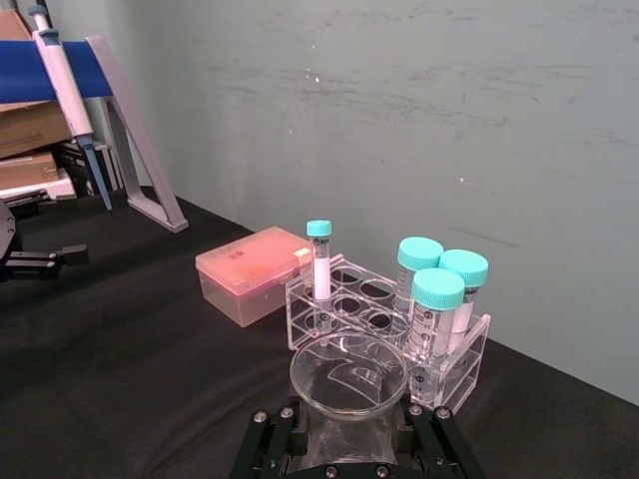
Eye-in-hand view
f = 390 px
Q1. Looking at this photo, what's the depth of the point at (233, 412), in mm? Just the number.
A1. 319

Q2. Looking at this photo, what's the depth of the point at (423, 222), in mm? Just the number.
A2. 728

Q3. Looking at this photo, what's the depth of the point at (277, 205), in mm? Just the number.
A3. 1011

